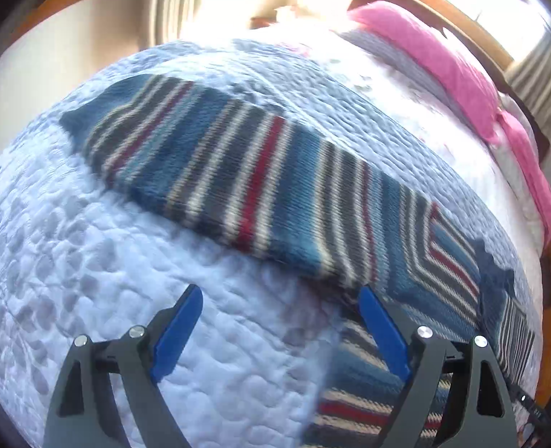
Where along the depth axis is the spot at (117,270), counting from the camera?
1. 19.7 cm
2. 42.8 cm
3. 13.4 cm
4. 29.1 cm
3
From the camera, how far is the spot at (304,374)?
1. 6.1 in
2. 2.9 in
1
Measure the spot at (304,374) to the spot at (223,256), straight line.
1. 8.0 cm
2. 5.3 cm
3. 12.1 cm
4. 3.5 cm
3
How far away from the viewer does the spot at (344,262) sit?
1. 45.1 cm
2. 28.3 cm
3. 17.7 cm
3
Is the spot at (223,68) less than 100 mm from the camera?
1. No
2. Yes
1
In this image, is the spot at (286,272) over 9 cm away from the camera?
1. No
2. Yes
2
